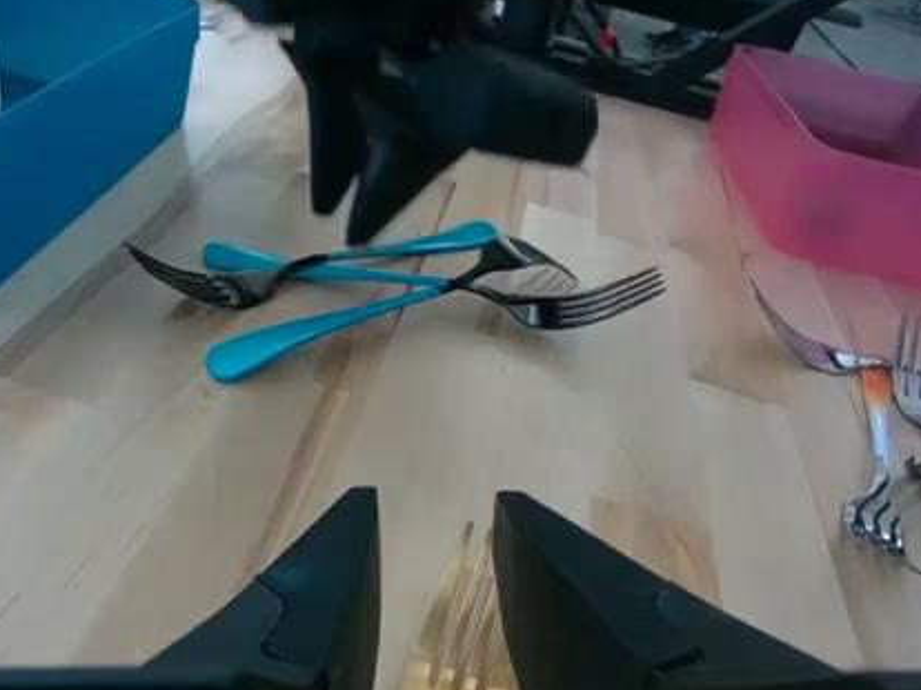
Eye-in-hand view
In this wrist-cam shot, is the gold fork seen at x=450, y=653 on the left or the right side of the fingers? Right, no doubt.
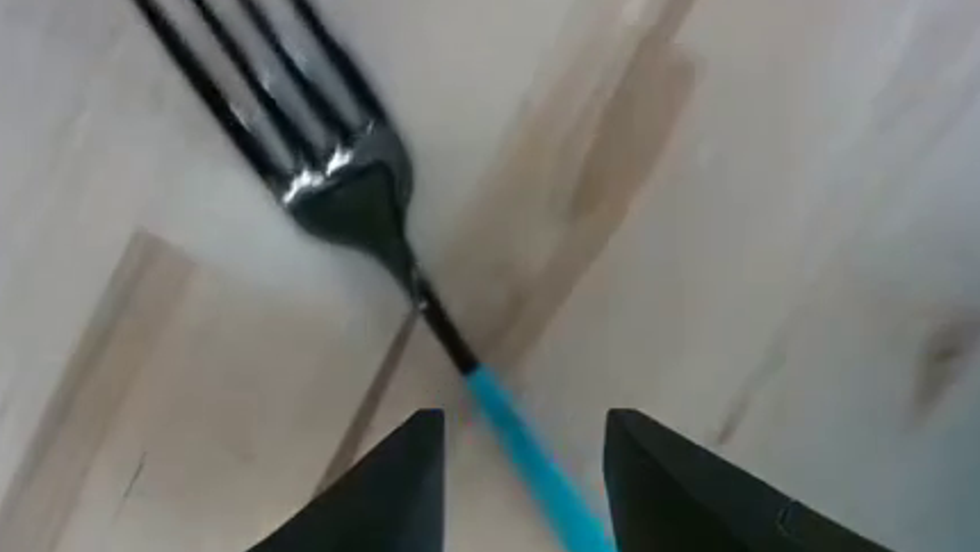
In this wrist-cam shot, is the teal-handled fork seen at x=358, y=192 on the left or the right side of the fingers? Left, no doubt.
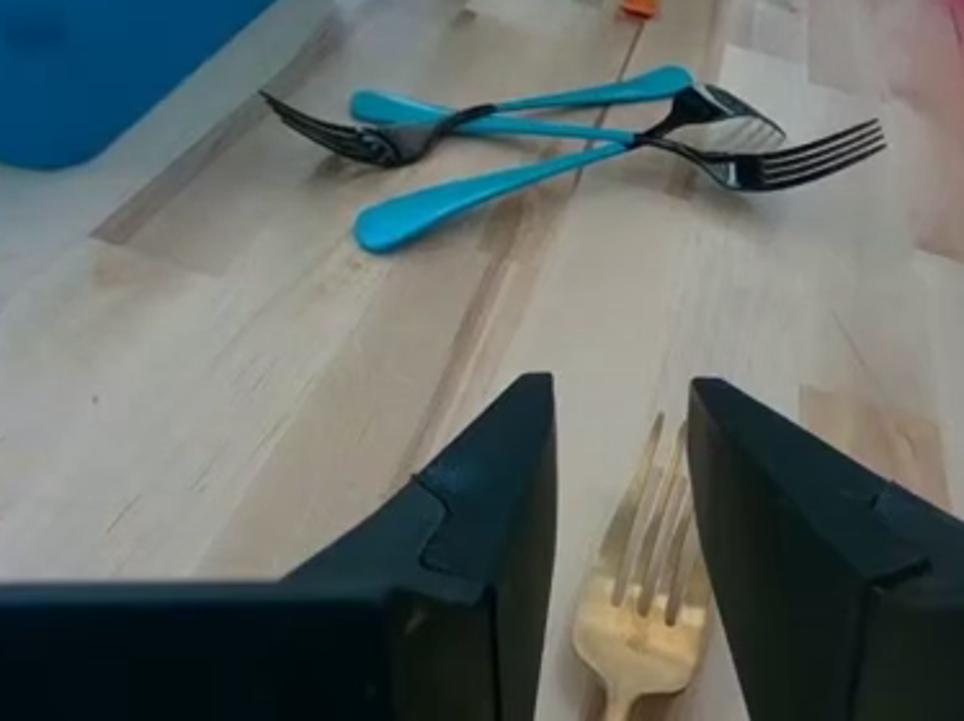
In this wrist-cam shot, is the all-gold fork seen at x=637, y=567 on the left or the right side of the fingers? Right, no doubt.
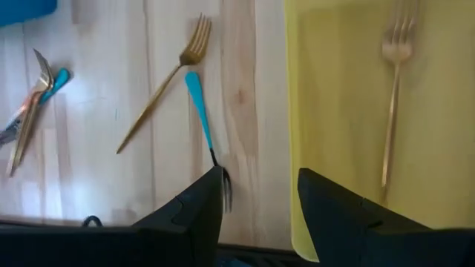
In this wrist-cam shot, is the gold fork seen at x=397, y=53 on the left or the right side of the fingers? Right, no doubt.
